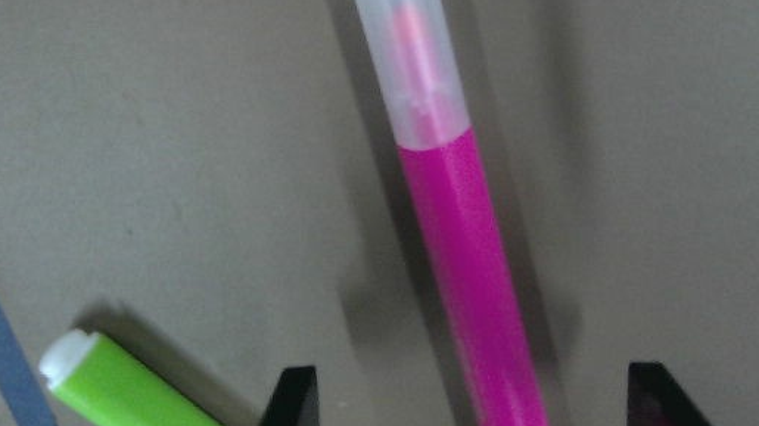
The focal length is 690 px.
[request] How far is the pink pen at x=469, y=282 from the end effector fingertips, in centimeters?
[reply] 3.4
